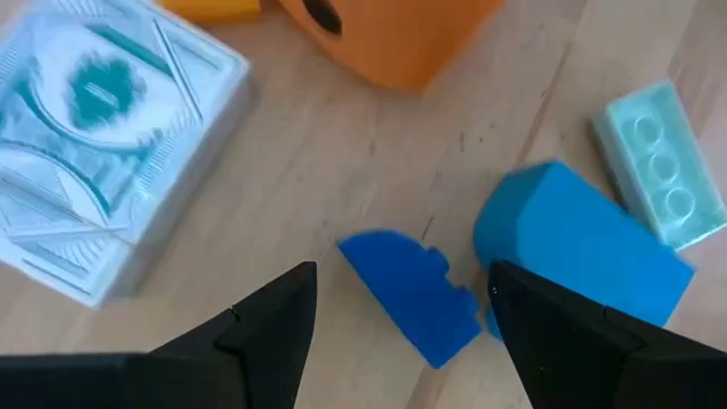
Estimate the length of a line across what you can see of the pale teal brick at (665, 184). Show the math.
True span ≈ 6.5 cm
Edge pixels: (627, 95), (691, 244)
Span in pixels = √((691 − 627)² + (244 − 95)²) = 162 px
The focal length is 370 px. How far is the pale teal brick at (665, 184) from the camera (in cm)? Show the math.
Depth = focal length × true span / span in pixels = 370 × 6.5 / 162 = 14.8 cm
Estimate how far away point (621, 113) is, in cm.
14.7
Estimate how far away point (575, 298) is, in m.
0.078
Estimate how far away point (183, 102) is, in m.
0.115
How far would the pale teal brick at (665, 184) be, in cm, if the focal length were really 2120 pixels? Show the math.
Depth = focal length × true span / span in pixels = 2120 × 6.5 / 162 = 85.1 cm
